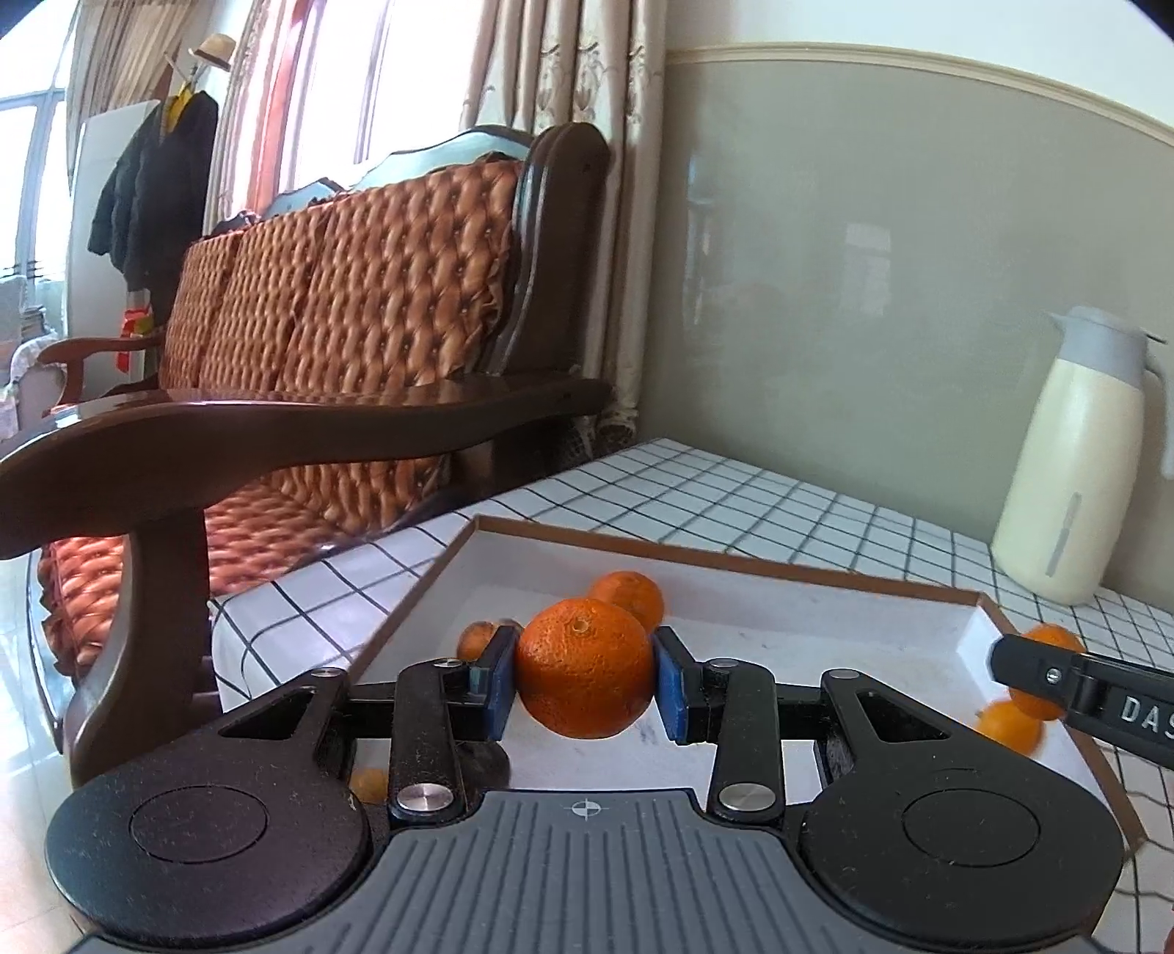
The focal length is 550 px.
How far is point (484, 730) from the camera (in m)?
0.099
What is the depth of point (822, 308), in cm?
57.5
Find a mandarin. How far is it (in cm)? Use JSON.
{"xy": [1000, 720], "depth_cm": 20.3}
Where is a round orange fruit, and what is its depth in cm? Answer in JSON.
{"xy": [585, 671], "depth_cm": 12.1}
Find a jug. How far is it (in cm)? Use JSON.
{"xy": [1057, 531], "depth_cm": 35.5}
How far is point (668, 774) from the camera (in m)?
0.210
